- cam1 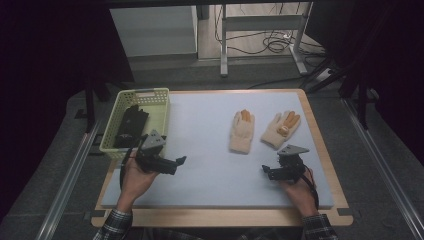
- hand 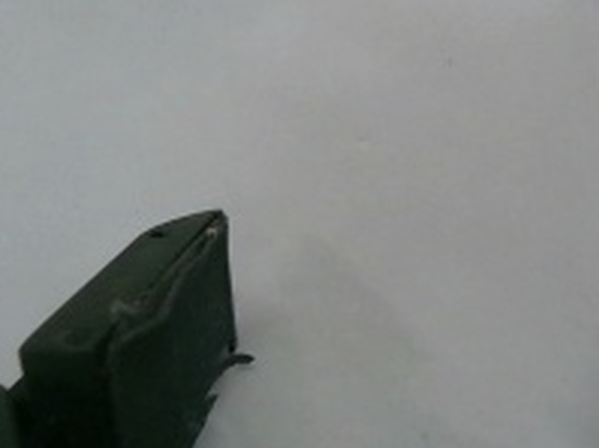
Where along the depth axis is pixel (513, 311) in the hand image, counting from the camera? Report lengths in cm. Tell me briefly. Maybe 10.2 cm.
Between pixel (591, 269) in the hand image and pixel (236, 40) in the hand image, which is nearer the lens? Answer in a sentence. Pixel (591, 269) in the hand image is closer to the camera.
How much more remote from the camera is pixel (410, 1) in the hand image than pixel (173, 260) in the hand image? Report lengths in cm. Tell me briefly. Looks like 6.1 cm.
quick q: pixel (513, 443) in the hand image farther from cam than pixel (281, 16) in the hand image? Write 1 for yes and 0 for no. 0
